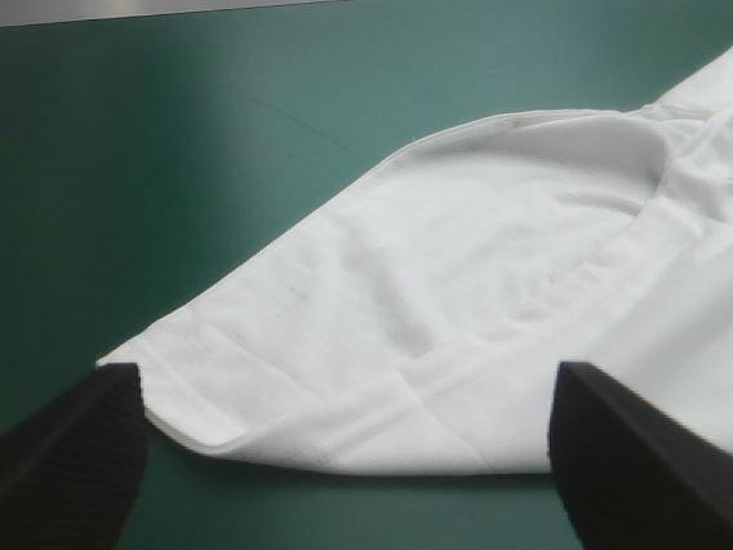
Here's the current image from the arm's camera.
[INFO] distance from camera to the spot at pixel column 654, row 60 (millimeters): 542
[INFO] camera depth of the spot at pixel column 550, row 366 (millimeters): 290
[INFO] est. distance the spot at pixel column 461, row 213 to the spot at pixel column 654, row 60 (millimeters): 292
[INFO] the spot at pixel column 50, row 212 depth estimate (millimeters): 369
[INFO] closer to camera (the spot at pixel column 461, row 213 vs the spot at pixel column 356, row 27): spot at pixel column 461, row 213
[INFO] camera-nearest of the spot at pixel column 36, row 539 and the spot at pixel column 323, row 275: spot at pixel column 36, row 539
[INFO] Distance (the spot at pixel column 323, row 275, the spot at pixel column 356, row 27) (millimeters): 351
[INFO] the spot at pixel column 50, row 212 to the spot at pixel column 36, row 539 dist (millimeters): 328
